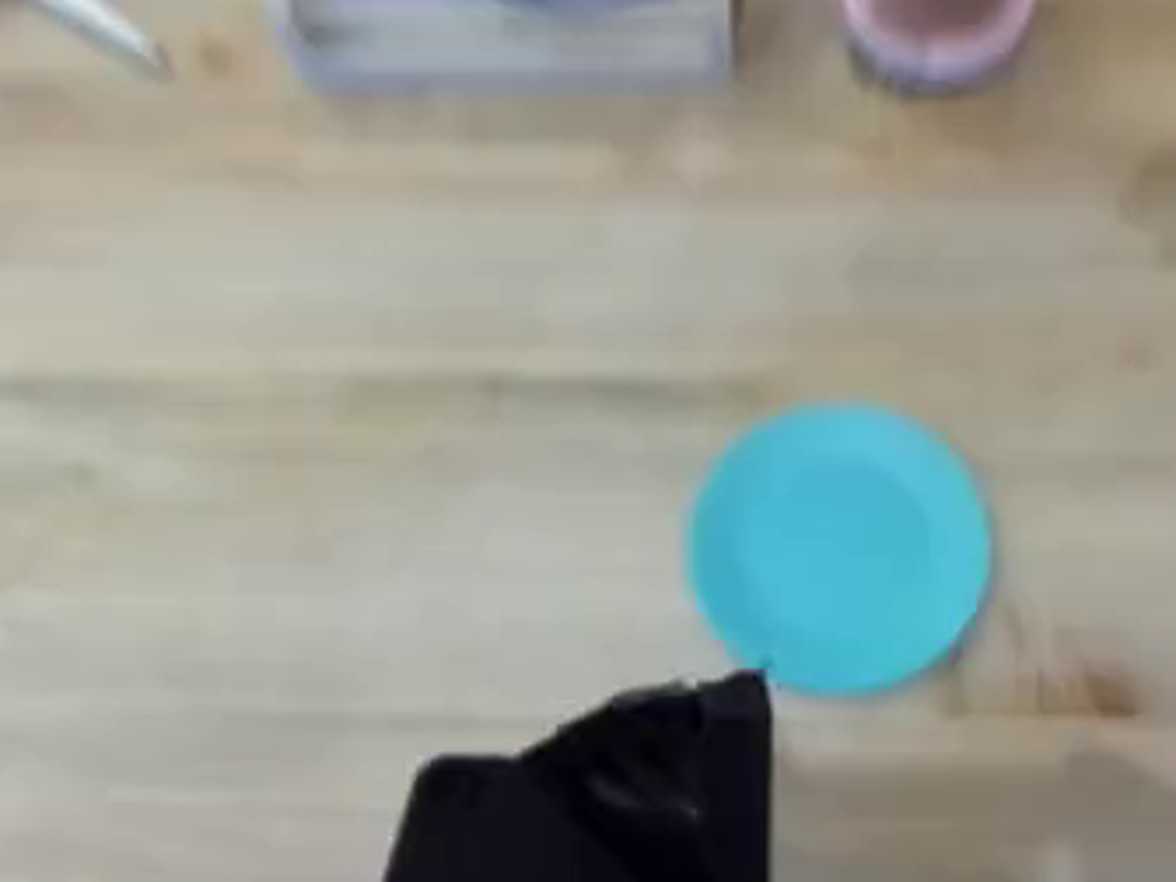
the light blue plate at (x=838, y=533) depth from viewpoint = 48.9 cm
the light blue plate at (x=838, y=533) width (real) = 11.3 cm
